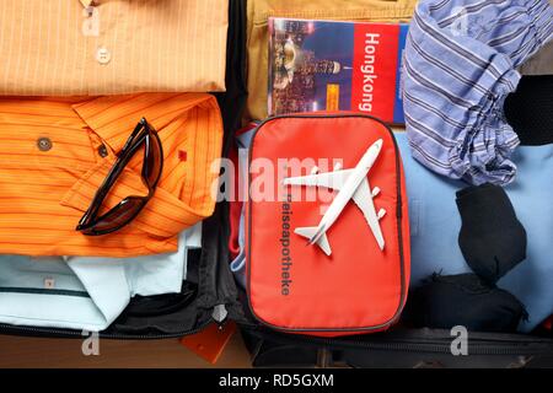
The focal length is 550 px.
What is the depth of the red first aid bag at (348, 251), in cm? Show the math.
Edge pixels: (331, 112), (330, 336)
Real size ≈ 28.7 cm
Size in the image = √((331 − 330)² + (336 − 112)²) = 224 px
Distance = focal length × real size / size in the image = 550 × 28.7 / 224 = 70.5 cm
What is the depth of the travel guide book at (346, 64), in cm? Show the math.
Edge pixels: (268, 70), (399, 70)
Real size ≈ 19.5 cm
Size in the image = 399 − 268 = 131 px
Distance = focal length × real size / size in the image = 550 × 19.5 / 131 = 81.9 cm
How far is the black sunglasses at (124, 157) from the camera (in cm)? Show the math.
Edge pixels: (151, 125), (87, 235)
Real size ≈ 16.6 cm
Size in the image = √((151 − 87)² + (235 − 125)²) = 127 px
Distance = focal length × real size / size in the image = 550 × 16.6 / 127 = 71.9 cm
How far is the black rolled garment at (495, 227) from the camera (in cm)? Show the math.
Edge pixels: (491, 184), (491, 284)
Real size ≈ 13.2 cm
Size in the image = 284 − 184 = 100 px
Distance = focal length × real size / size in the image = 550 × 13.2 / 100 = 72.6 cm
